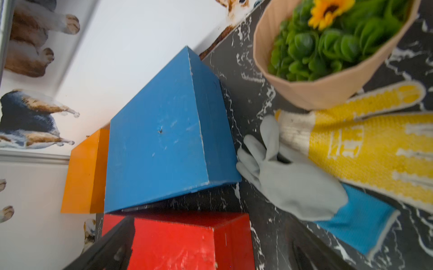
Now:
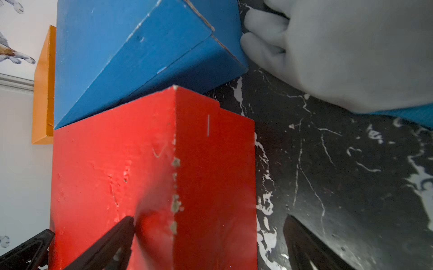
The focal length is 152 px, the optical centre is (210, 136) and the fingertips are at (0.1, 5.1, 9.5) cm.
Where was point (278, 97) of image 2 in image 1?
[260, 200]
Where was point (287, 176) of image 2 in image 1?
[271, 252]
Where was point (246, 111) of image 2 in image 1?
[243, 205]
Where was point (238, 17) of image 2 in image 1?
[234, 150]
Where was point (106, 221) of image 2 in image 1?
out of view
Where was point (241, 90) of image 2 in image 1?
[239, 191]
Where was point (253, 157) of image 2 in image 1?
[250, 239]
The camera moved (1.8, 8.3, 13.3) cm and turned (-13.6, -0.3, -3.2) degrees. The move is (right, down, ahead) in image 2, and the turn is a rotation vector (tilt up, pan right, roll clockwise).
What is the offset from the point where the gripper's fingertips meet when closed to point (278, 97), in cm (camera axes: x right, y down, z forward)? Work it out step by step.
Same point in image 1: (260, 200)
Lens distortion: small, but non-square pixels can throw off triangulation
Depth by eye ≈ 15.6 cm
Right of the camera ≈ 7.0 cm
Down from the camera ≈ -3.8 cm
From the fingertips = (right, down, depth) - fingertips = (7.0, -3.8, 15.6) - (0.1, 5.1, 9.5) = (6.9, -8.9, 6.1) cm
Would the fingertips close on that exact spot? no
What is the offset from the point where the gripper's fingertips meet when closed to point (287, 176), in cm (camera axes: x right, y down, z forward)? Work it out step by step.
Same point in image 1: (271, 252)
Lens distortion: small, but non-square pixels can throw off triangulation
Depth by eye ≈ 14.6 cm
Right of the camera ≈ 7.5 cm
Down from the camera ≈ 3.6 cm
From the fingertips = (right, down, depth) - fingertips = (7.5, 3.6, 14.6) - (0.1, 5.1, 9.5) = (7.4, -1.5, 5.1) cm
Would the fingertips close on that exact spot? no
